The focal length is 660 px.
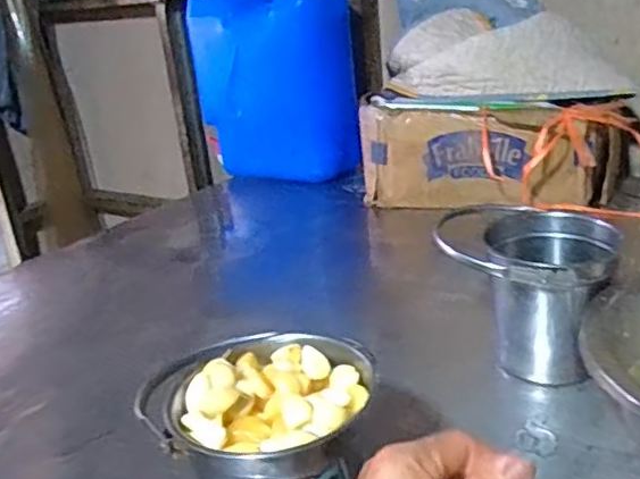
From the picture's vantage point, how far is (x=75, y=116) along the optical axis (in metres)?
2.13

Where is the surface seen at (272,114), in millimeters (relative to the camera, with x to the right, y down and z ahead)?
(-96, -256, 1347)

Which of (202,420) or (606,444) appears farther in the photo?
(606,444)

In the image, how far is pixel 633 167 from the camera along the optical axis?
1.20 m

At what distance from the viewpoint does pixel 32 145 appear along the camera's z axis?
2.07 meters

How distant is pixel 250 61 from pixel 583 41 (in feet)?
2.03

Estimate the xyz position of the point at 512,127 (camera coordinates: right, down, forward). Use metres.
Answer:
(0.298, -0.173, 1.000)

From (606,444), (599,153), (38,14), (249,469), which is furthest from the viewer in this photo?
(38,14)

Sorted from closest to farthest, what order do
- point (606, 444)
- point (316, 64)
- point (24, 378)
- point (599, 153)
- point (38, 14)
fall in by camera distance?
point (606, 444) < point (24, 378) < point (599, 153) < point (316, 64) < point (38, 14)

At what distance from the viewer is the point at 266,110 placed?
4.406 feet

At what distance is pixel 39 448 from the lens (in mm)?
620

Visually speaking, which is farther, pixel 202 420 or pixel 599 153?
pixel 599 153

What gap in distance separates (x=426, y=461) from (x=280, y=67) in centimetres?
106.6

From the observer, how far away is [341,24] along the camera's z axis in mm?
1266

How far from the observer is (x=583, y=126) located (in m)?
0.97

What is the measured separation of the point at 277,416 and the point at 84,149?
1.89 metres

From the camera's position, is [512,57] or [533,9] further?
[533,9]

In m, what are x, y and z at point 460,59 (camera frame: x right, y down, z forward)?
(0.234, -0.298, 1.072)

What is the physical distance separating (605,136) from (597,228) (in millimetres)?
452

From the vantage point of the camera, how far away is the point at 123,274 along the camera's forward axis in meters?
0.98

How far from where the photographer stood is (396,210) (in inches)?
45.00

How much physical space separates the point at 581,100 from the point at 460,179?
22.8 centimetres

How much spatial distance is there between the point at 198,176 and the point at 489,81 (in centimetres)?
102.3
